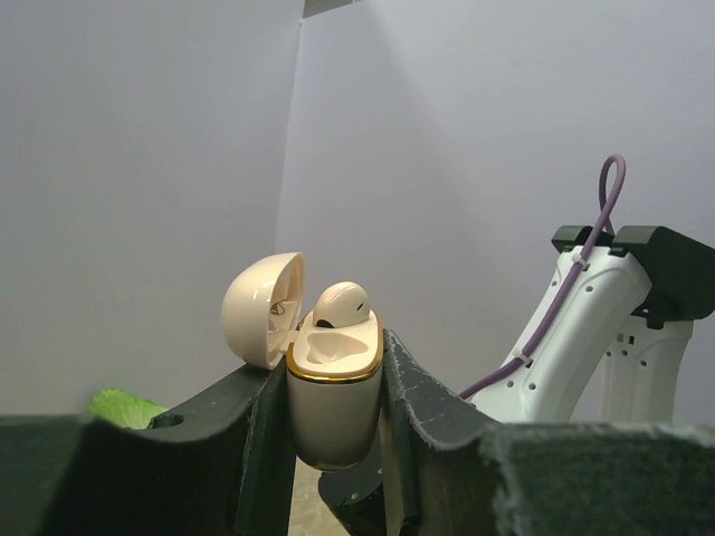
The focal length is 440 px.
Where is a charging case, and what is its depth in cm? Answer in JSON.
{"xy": [333, 363], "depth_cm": 10.4}
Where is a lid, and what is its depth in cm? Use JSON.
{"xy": [261, 307], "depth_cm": 9.7}
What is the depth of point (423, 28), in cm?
88.7
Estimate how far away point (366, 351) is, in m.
0.110
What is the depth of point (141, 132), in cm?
74.3
